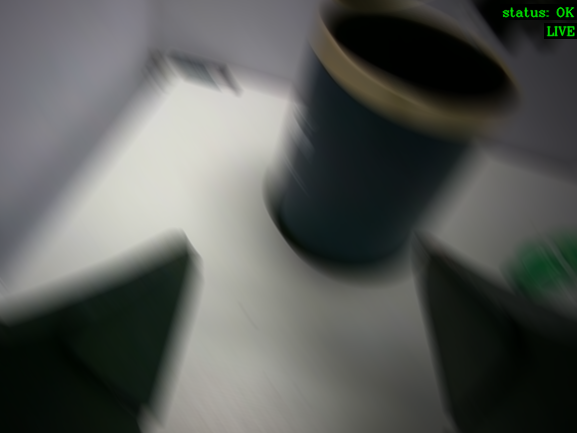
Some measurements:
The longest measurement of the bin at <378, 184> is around 0.342 m.
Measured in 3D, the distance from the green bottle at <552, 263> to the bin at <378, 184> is 0.324 m.
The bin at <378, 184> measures 0.204 m across.
